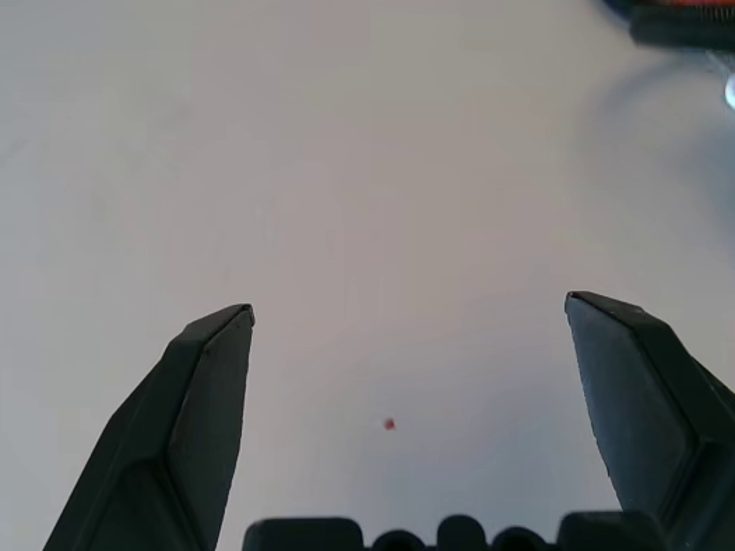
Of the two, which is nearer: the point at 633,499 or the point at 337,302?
the point at 633,499

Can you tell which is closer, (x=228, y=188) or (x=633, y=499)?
(x=633, y=499)

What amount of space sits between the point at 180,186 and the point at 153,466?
28.2 cm

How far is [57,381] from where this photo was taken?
11.61 inches

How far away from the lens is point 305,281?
27.5 cm

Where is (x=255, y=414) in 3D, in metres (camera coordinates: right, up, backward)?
(-0.051, -0.063, -0.250)

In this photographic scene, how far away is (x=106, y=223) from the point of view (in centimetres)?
34.0

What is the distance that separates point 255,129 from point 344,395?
0.590 feet

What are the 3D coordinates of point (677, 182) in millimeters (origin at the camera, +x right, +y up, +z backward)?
(134, 40, -238)

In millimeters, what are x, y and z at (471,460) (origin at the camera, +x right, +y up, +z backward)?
(40, -72, -211)

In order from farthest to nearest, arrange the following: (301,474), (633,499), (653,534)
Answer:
(301,474) → (633,499) → (653,534)

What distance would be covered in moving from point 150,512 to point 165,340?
219mm

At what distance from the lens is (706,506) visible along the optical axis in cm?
7.5

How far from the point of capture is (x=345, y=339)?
0.25 m

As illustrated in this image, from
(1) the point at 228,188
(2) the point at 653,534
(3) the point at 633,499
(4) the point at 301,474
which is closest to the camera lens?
(2) the point at 653,534

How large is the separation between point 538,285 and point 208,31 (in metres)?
0.30

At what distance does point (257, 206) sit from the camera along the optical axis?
1.009 ft

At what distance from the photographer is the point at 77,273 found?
0.33m

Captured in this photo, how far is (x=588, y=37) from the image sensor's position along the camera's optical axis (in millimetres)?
290

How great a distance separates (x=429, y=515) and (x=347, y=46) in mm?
273

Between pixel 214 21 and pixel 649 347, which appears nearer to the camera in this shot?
pixel 649 347

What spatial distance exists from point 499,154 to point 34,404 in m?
0.28

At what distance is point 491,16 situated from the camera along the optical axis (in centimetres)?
31.9
